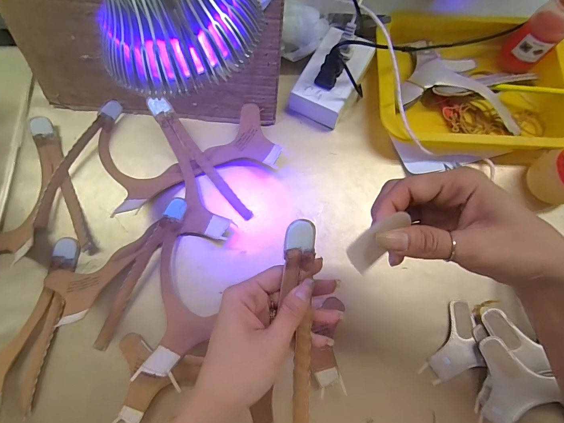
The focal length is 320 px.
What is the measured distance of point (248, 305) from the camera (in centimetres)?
24.0

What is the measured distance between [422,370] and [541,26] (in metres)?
0.441

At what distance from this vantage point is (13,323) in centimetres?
35.8

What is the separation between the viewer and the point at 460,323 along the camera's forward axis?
1.203 feet

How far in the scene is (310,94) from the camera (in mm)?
404

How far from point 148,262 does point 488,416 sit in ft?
1.346

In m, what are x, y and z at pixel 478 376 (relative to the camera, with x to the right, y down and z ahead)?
(0.215, 0.181, 0.353)

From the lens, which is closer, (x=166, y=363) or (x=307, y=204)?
(x=166, y=363)

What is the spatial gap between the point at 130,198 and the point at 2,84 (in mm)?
288

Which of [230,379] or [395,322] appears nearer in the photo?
[230,379]

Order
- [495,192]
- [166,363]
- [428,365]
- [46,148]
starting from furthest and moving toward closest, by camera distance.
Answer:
1. [46,148]
2. [428,365]
3. [166,363]
4. [495,192]

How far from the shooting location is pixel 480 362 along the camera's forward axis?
1.146 feet

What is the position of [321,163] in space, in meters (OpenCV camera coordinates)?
(0.052, -0.064, 0.424)

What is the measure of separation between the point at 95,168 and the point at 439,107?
46.9 centimetres

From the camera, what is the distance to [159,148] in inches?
16.58

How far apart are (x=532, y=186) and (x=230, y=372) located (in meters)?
0.427

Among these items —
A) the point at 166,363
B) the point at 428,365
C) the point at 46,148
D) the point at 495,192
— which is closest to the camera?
the point at 495,192

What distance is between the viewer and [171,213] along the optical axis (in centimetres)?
37.0

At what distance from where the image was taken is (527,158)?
1.393 ft

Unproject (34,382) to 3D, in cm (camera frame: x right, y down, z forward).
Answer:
(-26.9, 18.5, 33.8)

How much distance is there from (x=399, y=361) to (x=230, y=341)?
22.7 centimetres

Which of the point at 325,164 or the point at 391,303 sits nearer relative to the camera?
the point at 391,303

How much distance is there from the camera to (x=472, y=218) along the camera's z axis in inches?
8.10
